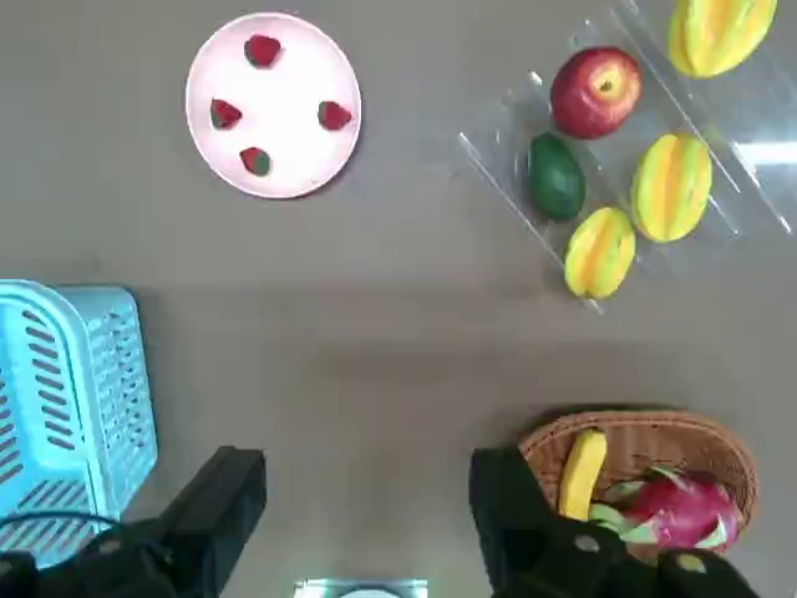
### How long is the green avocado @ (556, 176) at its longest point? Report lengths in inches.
3.6

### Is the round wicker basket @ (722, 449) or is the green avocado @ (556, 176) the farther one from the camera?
round wicker basket

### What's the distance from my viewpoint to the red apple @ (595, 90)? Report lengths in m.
0.418

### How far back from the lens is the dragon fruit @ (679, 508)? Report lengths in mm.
599

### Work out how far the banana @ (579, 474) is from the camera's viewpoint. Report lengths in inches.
24.5

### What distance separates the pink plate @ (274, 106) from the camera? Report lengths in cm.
55.9

